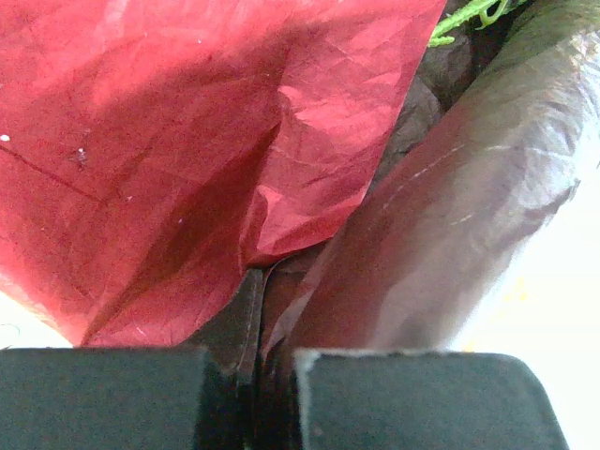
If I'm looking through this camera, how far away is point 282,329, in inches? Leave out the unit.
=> 3.6
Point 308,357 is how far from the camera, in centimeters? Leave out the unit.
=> 3.4
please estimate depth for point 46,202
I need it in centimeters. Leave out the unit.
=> 9.8
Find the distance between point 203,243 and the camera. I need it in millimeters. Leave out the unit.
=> 125
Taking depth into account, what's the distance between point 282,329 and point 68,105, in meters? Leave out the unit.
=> 0.073
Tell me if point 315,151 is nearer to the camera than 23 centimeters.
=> Yes.
